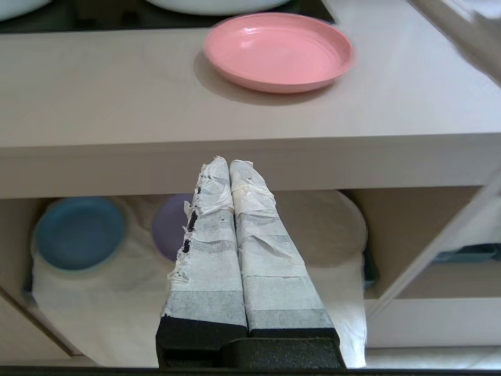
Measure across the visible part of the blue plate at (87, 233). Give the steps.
Actual size ≈ 19.5 cm
Edge pixels: (34, 233), (124, 233)
Size in pixels = 124 - 34 = 90 px
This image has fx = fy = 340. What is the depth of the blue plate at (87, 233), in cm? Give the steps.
Depth = focal length × actual size / size in pixels = 340 × 19.5 / 90 = 73.7 cm
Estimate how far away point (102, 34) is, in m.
0.526
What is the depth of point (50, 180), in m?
0.406
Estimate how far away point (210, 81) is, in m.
0.438
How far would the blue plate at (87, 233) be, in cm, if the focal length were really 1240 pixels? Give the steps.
Depth = focal length × actual size / size in pixels = 1240 × 19.5 / 90 = 268.7 cm
